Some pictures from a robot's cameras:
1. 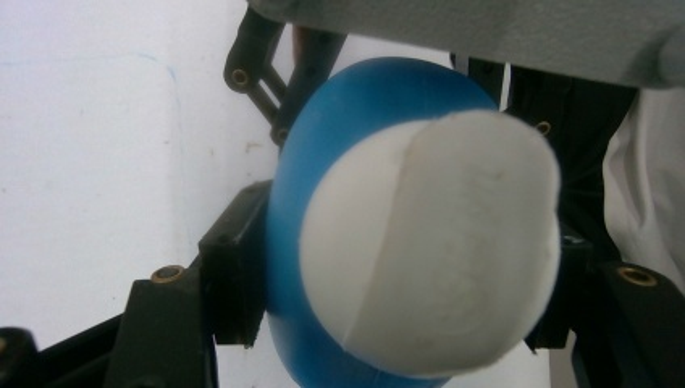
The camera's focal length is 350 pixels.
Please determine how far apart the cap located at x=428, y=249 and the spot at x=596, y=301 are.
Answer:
1.7 inches.
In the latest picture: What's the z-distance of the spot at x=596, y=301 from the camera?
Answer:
2.8 inches.
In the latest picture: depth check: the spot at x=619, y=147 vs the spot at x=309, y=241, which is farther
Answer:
The spot at x=619, y=147.
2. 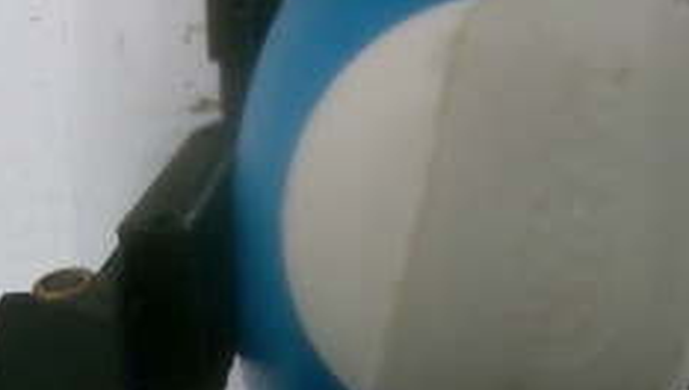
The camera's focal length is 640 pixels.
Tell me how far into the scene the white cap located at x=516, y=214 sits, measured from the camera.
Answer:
2.2 inches.
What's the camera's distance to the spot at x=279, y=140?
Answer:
2.9 inches.
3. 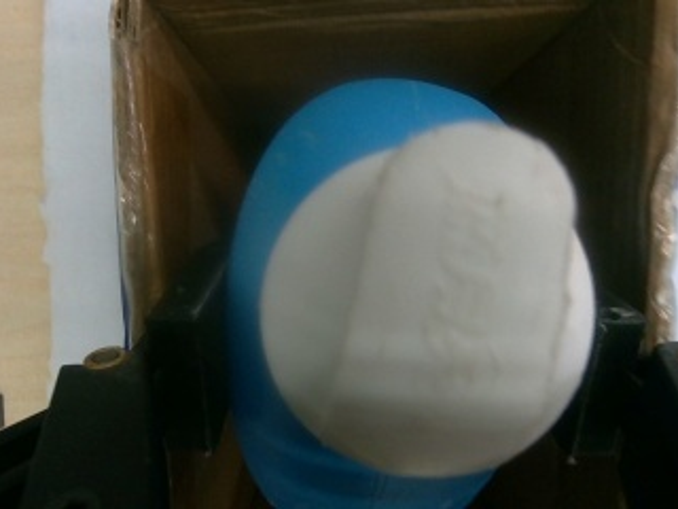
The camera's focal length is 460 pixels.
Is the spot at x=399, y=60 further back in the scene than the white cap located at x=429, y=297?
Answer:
Yes.
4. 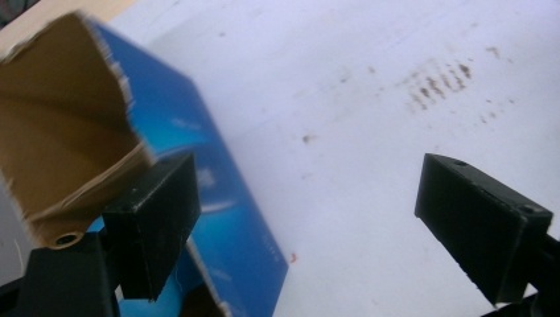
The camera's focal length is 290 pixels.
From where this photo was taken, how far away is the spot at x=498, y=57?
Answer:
11.6 inches.
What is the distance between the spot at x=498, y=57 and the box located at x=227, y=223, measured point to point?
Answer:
12.5 inches.
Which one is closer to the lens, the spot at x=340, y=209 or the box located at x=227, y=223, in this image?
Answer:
The box located at x=227, y=223.
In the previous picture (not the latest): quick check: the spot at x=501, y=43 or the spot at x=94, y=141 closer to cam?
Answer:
The spot at x=501, y=43.
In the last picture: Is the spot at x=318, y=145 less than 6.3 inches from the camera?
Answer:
No.
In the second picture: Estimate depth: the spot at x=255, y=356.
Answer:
3.3 inches.
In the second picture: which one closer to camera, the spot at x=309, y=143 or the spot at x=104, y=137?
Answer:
The spot at x=309, y=143.
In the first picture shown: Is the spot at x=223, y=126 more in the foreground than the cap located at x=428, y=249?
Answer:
No.
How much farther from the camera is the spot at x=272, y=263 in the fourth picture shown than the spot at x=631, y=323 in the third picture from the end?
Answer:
9.0 inches.
